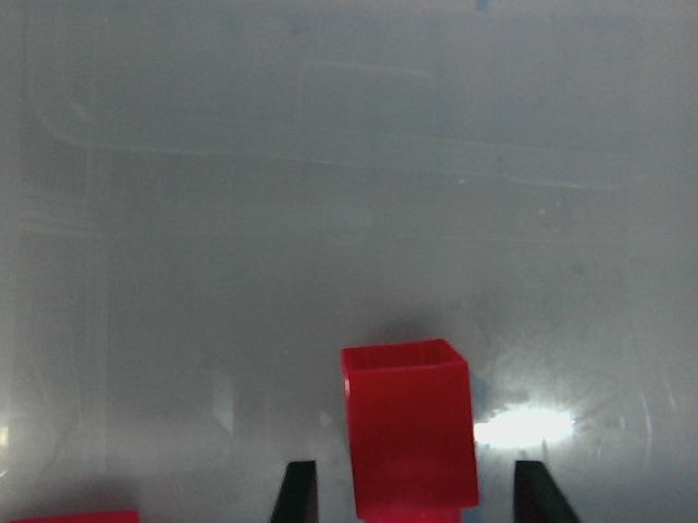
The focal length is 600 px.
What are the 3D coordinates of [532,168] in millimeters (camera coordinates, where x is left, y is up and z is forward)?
(-57, 29, 184)

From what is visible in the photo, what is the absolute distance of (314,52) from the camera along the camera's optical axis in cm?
17.9

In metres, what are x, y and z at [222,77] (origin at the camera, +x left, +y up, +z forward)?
(0.037, 0.054, 0.178)

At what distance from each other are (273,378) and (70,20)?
0.390ft

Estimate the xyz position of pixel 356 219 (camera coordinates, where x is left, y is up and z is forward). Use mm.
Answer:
(-2, 13, 182)

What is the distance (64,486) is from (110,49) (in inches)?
5.06

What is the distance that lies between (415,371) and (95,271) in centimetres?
9.9

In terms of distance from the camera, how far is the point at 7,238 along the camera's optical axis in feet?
0.583

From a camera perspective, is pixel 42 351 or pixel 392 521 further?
pixel 42 351

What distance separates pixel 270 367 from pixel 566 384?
0.306 ft

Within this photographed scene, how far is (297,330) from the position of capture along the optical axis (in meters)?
0.183

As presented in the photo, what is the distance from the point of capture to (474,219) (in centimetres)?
18.4

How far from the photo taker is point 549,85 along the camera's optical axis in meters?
0.183

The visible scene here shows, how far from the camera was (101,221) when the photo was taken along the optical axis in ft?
0.586

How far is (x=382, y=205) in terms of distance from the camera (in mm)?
182

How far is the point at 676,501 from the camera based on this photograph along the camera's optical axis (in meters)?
0.191

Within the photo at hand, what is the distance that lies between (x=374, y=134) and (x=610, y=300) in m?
0.091

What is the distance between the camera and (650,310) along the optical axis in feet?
0.616

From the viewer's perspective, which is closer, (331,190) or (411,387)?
(411,387)

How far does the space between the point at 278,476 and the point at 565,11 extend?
168 millimetres
